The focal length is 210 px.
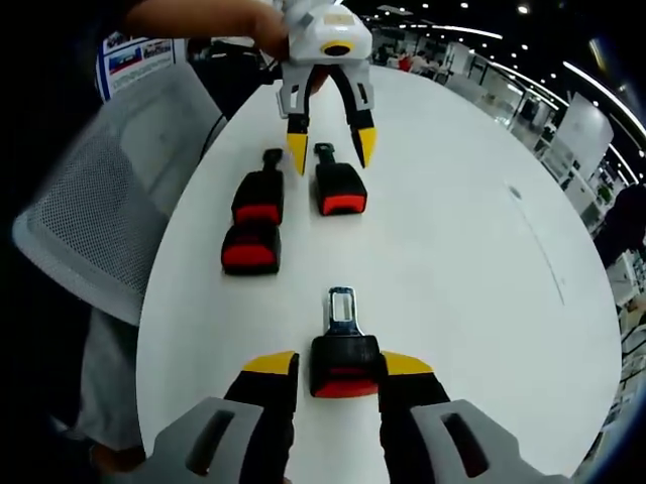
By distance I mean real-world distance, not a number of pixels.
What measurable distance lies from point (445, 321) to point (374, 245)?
0.106 m

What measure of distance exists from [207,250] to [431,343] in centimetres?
23.8

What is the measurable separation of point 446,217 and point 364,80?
198 millimetres

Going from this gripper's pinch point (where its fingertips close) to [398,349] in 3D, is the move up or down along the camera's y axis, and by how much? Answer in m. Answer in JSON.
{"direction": "down", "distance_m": 0.023}

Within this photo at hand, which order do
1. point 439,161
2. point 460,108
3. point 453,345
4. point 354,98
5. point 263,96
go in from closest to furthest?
1. point 453,345
2. point 354,98
3. point 439,161
4. point 263,96
5. point 460,108

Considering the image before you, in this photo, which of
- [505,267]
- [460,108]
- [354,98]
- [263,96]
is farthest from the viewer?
[460,108]

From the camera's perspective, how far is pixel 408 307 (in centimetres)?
18.3

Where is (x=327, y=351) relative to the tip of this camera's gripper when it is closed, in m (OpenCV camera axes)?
(-0.005, 0.007, 0.007)

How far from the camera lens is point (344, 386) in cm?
11.9

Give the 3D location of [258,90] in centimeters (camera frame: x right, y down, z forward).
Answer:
(-22.7, -51.4, 52.3)

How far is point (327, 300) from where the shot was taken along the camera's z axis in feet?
0.597

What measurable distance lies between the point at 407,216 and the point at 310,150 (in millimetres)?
180

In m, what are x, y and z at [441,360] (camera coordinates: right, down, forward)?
(0.101, 0.100, 0.156)

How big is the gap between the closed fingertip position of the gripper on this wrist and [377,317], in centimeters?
6.3

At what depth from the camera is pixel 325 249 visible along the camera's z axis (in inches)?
8.28

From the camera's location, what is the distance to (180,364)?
0.134 m

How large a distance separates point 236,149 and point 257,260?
9.42 inches

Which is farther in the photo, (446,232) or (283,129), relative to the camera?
(283,129)

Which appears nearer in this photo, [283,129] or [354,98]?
[354,98]

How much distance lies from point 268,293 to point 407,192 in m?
0.217

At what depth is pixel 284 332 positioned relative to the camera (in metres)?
0.164

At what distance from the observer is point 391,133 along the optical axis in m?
0.373

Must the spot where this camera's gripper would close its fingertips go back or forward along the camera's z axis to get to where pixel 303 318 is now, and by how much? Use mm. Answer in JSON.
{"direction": "forward", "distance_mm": 47}

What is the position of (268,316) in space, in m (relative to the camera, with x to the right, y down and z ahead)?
(-0.051, 0.056, 0.170)

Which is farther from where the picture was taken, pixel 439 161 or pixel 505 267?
pixel 439 161

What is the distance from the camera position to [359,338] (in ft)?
0.455

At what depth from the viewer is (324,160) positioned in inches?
11.09
